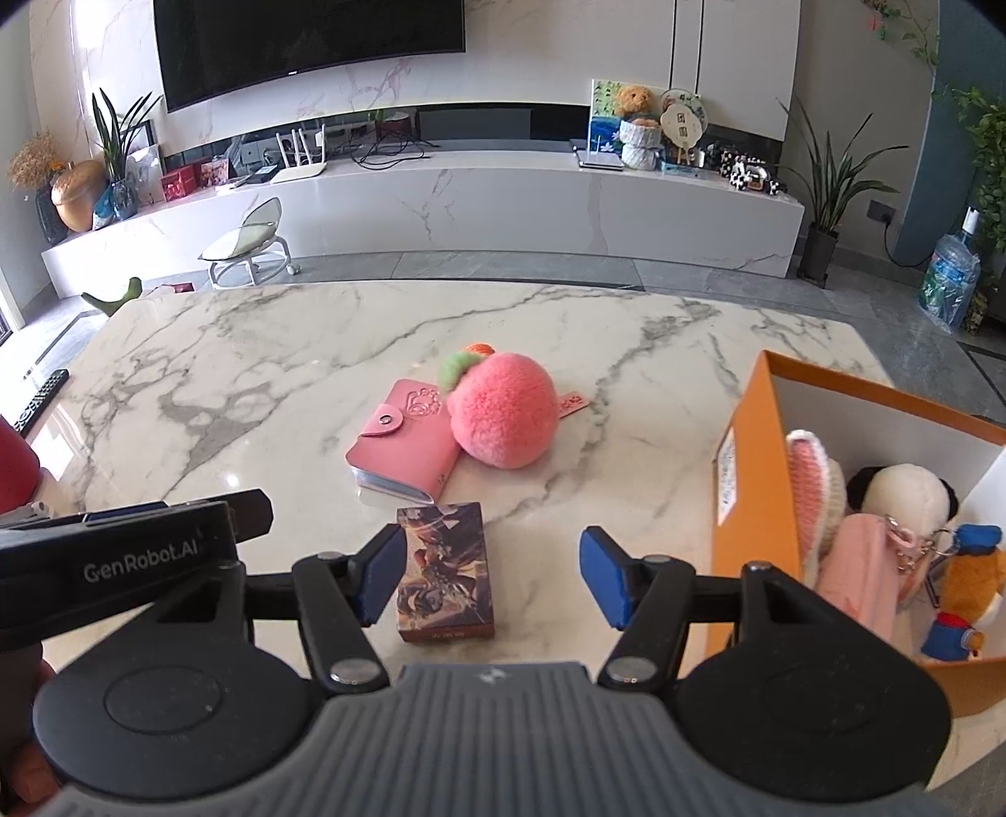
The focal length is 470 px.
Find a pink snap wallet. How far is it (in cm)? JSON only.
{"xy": [406, 447], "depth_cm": 34.2}
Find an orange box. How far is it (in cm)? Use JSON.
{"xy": [749, 472], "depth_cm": 25.5}
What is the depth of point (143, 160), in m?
1.35
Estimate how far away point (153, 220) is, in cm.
137.4
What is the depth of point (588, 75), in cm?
123.4
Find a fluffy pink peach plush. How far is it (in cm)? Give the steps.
Pixel: (507, 415)
Endpoints: (466, 452), (546, 371)
Span in the image = √((546 - 466)² + (452 - 371)²) = 114 px
Actual span ≈ 8.0 cm
Distance from the camera = focal length · actual span / span in the image = 470 · 8.0 / 114 = 33.0 cm
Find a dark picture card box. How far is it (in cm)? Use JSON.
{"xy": [447, 579], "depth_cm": 26.3}
